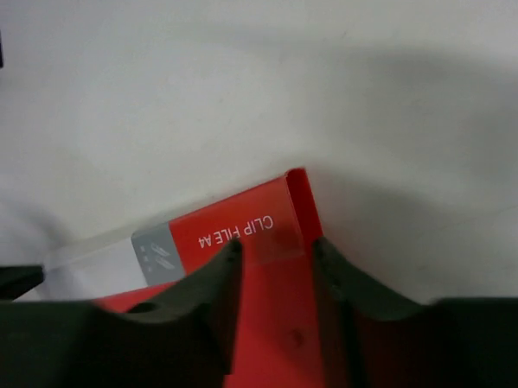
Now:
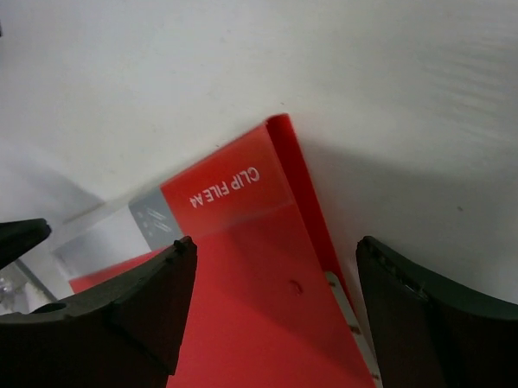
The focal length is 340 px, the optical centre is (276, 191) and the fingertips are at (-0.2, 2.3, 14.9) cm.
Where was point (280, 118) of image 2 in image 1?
[297, 171]
